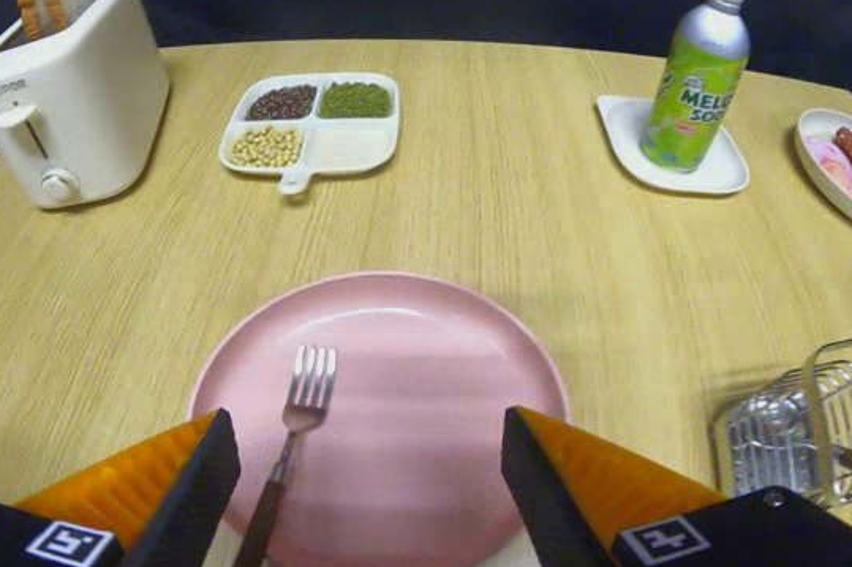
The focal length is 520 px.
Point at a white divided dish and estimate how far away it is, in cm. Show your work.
Location: (313, 125)
Edge pixels: (222, 139), (399, 129)
Size in the image = sqrt((399 - 222)**2 + (139 - 129)**2) = 177 px
Actual size ~ 15.9 cm
Depth = focal length * actual size / size in the image = 520 * 15.9 / 177 = 46.7 cm
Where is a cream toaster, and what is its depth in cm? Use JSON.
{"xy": [67, 97], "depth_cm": 33.1}
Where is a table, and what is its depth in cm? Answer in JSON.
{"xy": [550, 244], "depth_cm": 35.7}
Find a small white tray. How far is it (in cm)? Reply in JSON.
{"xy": [720, 174], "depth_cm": 38.8}
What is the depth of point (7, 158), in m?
0.358
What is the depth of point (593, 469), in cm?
10.0
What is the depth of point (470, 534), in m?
0.211
